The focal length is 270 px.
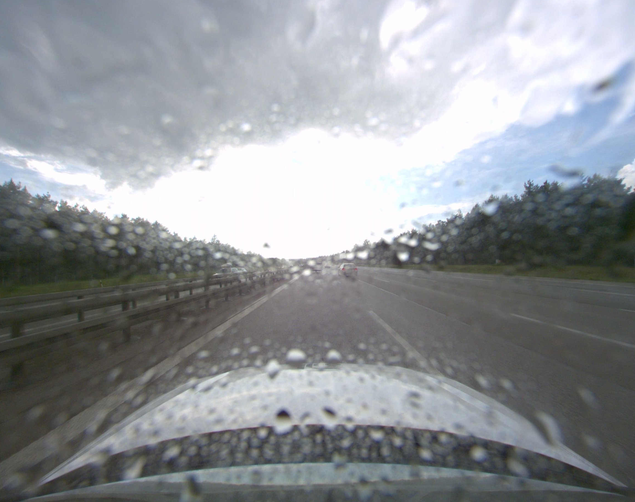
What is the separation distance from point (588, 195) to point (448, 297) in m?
44.2

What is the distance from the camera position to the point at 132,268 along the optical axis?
68.0 metres

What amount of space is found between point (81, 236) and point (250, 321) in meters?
61.1

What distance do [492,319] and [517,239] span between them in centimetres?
4733

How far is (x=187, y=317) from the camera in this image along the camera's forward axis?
7691 mm

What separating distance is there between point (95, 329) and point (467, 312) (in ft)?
29.0

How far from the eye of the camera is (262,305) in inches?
382

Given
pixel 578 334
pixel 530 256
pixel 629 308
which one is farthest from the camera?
pixel 530 256

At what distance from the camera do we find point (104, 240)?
5353 cm

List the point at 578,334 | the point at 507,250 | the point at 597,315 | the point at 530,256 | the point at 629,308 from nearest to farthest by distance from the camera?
the point at 578,334, the point at 597,315, the point at 629,308, the point at 530,256, the point at 507,250

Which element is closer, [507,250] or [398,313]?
[398,313]

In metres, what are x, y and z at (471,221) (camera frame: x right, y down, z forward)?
(34.50, -6.35, 60.83)

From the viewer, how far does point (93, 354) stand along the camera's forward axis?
469 cm

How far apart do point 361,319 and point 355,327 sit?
89 centimetres

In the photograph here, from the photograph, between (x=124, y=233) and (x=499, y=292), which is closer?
(x=499, y=292)

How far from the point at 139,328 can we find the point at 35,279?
56.7 m

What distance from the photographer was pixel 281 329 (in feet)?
20.3

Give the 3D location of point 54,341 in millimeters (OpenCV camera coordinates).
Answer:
(-3742, 1282, 3724)

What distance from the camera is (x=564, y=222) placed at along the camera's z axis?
37.7 meters

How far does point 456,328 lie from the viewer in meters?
5.95

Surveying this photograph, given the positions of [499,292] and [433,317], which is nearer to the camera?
[433,317]

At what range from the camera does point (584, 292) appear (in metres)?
11.8

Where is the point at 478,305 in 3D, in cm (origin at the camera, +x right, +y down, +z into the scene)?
(550, 185, 915)
